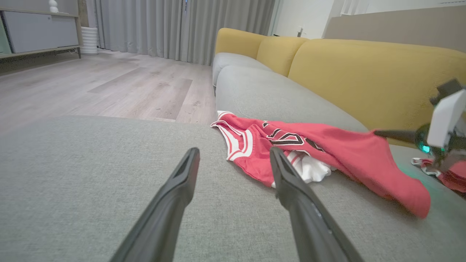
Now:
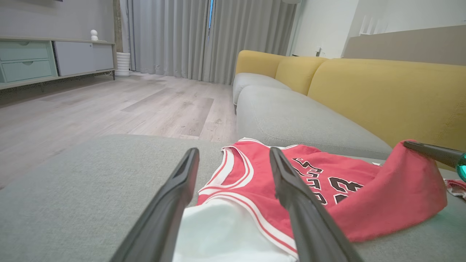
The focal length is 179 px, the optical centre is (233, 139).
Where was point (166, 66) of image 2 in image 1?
[139, 43]
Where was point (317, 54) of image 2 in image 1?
[299, 34]
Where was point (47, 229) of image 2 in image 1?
out of view
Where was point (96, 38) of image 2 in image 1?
[56, 10]
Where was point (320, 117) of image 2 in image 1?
[299, 98]
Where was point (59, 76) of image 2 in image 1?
[12, 53]
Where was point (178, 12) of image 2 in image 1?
out of view
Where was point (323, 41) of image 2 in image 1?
[305, 21]
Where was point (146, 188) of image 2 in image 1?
[93, 178]
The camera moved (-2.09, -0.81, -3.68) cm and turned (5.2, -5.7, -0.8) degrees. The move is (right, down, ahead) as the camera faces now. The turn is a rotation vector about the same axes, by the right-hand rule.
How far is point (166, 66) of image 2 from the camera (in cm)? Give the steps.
Match in image 1: (139, 43)
Lens distortion: small
Corrected for the turn = (139, 43) rotated by (-5.2, 5.7, 0.8) degrees = (165, 66)
Disparity in x = 165 - 166 = -1 px, too small to triangulate
Depth: about 337.9 cm
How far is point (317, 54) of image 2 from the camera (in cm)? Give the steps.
Match in image 1: (299, 34)
Lens distortion: small
Corrected for the turn = (299, 34) rotated by (-5.2, 5.7, 0.8) degrees = (318, 52)
Disparity in y = 52 - 54 = -2 px, too small to triangulate
Depth: about 210.9 cm
